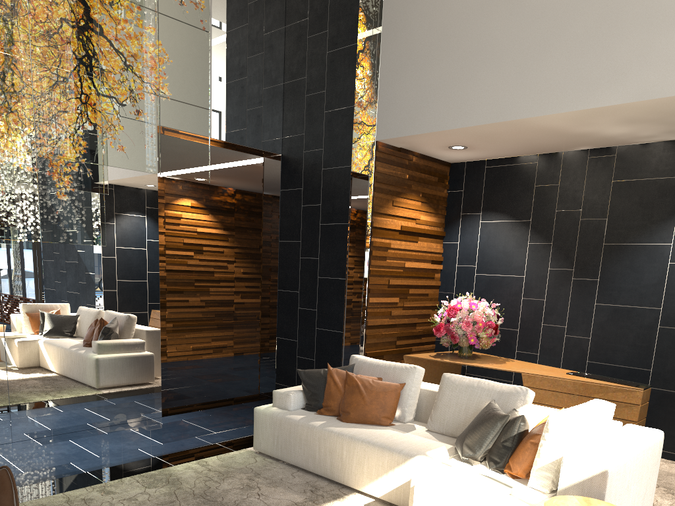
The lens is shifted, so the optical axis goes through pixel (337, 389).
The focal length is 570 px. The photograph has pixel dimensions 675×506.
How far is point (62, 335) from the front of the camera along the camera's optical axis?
4980mm

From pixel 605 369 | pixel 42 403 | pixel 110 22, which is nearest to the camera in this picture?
pixel 110 22

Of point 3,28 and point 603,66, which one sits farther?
point 603,66

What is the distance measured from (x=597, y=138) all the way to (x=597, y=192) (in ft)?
1.76

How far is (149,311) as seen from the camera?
5.53 metres

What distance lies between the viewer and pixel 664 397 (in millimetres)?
5176

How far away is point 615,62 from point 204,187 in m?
6.52

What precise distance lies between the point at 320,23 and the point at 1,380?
4594mm

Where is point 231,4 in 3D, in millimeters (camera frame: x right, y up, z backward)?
(-1042, 3789, -5598)

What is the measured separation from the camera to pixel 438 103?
4.95 m

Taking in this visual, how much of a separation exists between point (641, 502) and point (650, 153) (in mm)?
3346

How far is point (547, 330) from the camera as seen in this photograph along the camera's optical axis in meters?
5.84

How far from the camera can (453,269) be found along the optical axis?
6510 mm

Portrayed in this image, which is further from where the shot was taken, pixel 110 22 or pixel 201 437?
pixel 201 437

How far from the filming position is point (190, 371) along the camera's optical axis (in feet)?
27.6

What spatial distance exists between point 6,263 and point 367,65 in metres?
3.71

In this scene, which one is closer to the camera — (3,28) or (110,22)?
(3,28)

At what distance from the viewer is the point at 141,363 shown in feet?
18.3

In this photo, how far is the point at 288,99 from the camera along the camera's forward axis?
244 inches

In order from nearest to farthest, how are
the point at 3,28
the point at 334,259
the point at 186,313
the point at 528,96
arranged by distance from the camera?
1. the point at 3,28
2. the point at 528,96
3. the point at 334,259
4. the point at 186,313

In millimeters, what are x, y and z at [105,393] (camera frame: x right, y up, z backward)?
(-2189, -39, -5355)

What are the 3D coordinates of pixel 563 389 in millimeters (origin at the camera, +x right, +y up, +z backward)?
(1975, 4, -4957)

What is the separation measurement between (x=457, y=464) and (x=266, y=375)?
3903 millimetres
